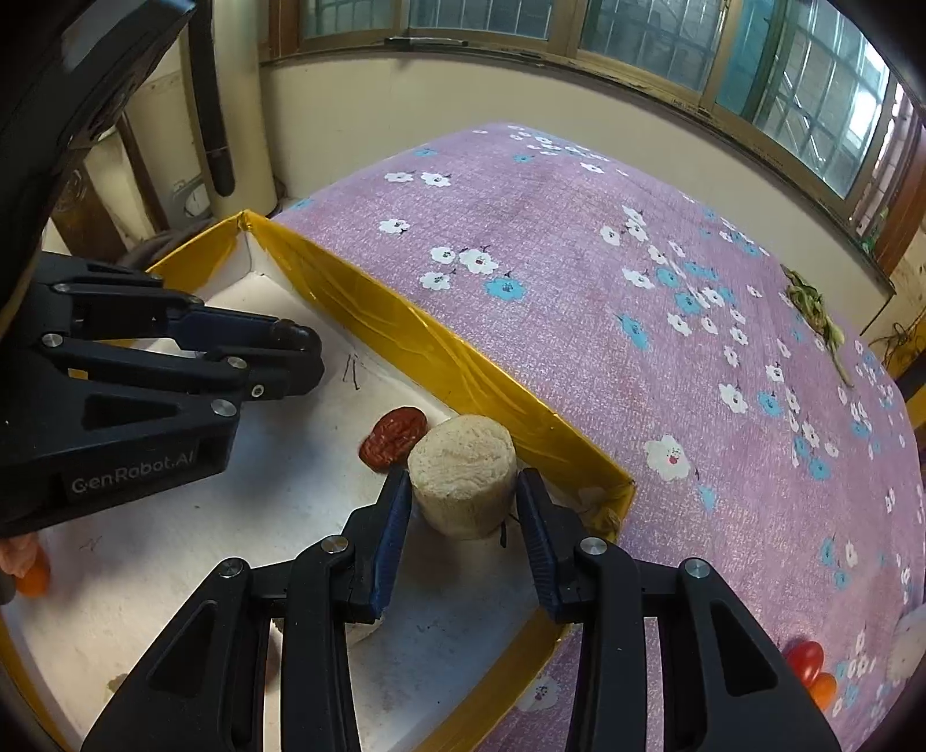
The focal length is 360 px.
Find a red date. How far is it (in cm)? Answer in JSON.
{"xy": [394, 443], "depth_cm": 12.7}
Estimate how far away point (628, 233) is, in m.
0.259
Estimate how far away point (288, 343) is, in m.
0.138
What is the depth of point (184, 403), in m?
0.065
